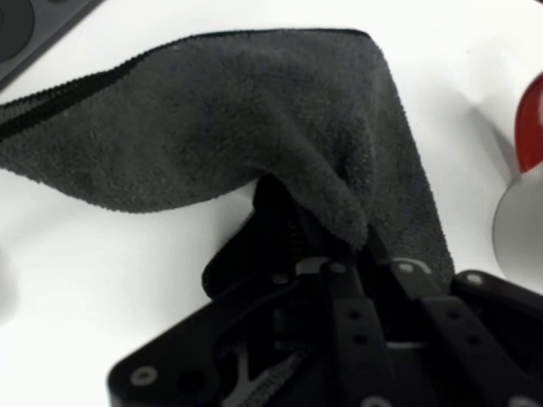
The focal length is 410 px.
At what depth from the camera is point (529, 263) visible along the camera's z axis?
183 millimetres

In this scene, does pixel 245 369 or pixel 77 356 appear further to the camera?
pixel 77 356

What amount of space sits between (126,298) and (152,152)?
67 mm

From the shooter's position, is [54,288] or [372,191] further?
[54,288]

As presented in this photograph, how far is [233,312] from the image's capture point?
0.105 meters

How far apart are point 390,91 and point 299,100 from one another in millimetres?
41

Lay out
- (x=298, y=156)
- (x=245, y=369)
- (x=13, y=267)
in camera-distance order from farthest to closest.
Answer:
(x=13, y=267)
(x=298, y=156)
(x=245, y=369)

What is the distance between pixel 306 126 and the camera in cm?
14.8

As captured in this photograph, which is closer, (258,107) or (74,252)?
(258,107)

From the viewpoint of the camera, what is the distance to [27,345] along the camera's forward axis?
172 mm

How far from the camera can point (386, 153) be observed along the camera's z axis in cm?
16.1

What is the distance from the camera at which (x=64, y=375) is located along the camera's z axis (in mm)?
174

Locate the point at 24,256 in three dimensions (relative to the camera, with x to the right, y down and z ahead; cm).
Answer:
(-10.3, 2.2, 17.2)

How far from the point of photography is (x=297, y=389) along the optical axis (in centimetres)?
8.4

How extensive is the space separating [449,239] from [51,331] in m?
0.184

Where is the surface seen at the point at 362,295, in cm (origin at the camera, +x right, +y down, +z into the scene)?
(2.4, 2.4, 10.8)

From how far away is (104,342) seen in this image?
0.177m

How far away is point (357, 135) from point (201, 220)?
7.8 centimetres

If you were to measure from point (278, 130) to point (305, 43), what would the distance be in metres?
0.036

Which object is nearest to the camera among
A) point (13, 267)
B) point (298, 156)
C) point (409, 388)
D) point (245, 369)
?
point (409, 388)

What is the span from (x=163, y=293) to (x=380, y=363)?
123mm

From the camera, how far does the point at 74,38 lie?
0.580 ft

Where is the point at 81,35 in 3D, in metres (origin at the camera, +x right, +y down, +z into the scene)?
(-0.081, -0.072, 0.177)
